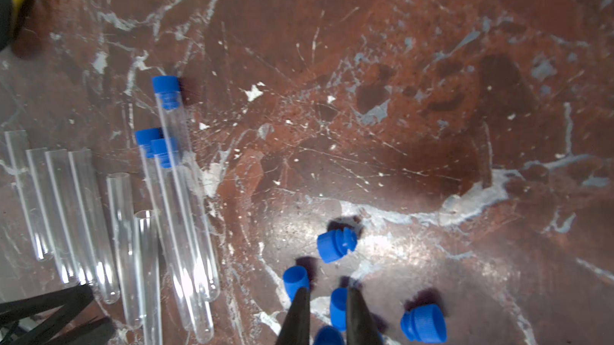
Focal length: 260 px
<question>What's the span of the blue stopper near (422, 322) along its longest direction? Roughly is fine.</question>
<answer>2 cm</answer>
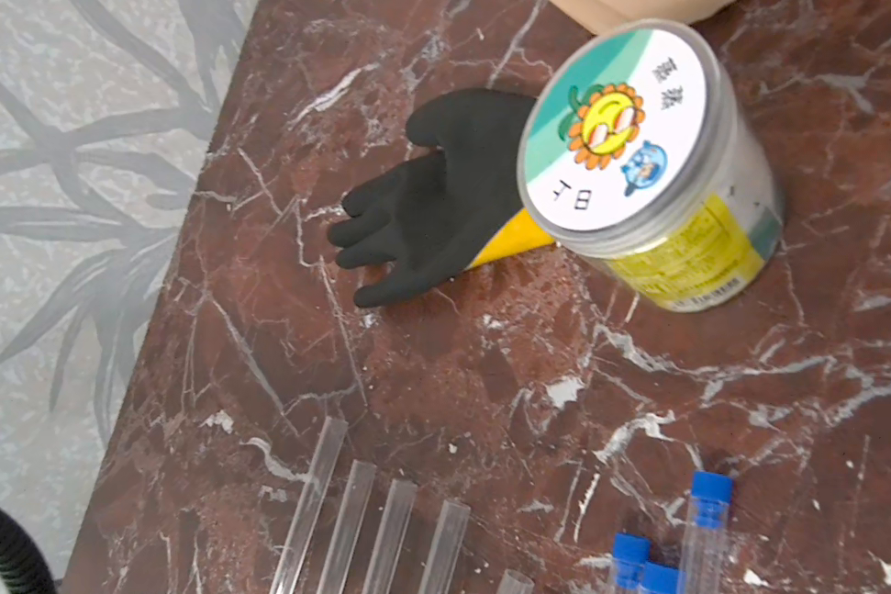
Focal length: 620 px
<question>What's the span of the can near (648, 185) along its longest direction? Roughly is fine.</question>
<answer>11 cm</answer>
